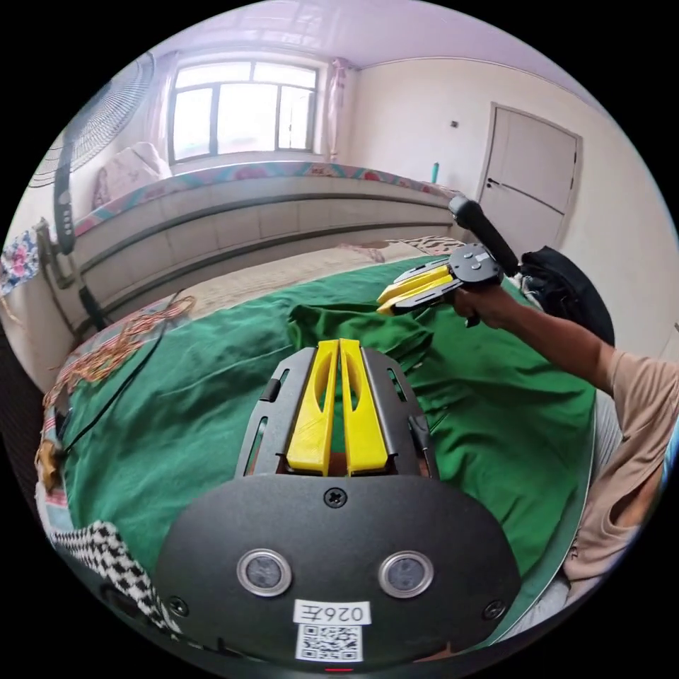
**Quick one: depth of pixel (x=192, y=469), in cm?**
20.2 centimetres

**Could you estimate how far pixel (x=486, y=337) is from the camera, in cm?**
41.8 centimetres

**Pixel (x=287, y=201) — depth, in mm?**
981 millimetres

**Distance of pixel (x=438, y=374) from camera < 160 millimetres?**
no

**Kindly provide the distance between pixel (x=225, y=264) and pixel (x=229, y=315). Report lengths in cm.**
84.9 centimetres

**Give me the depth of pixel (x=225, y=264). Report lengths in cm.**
99.8 centimetres

